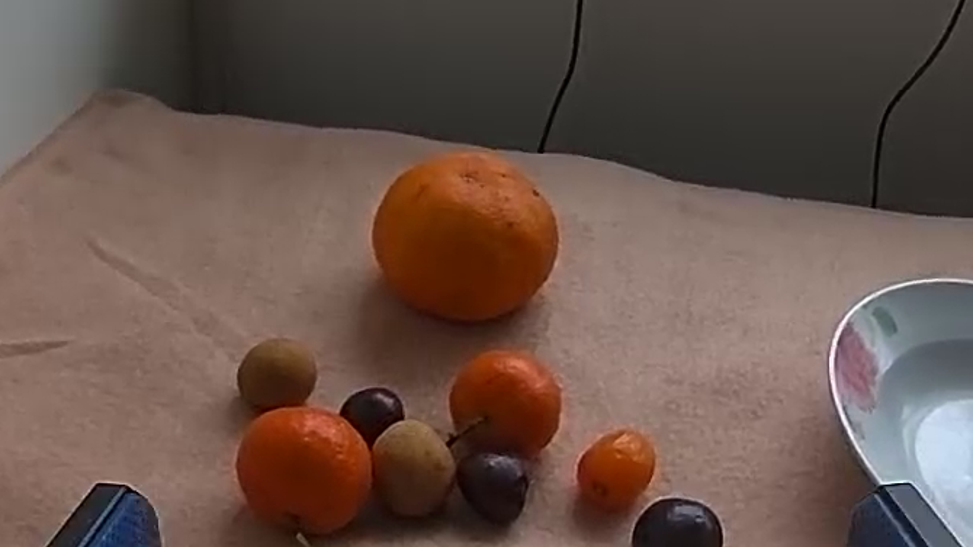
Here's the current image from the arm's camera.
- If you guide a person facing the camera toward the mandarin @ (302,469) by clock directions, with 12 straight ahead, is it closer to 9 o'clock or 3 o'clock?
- 3 o'clock
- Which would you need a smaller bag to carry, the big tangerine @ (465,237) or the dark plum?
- The dark plum
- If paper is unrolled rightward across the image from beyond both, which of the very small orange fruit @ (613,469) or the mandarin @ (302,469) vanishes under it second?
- The very small orange fruit
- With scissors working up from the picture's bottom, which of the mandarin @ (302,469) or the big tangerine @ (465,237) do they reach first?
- The mandarin
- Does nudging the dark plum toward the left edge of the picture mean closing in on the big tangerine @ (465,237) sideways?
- Yes
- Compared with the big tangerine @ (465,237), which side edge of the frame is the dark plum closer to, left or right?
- Right
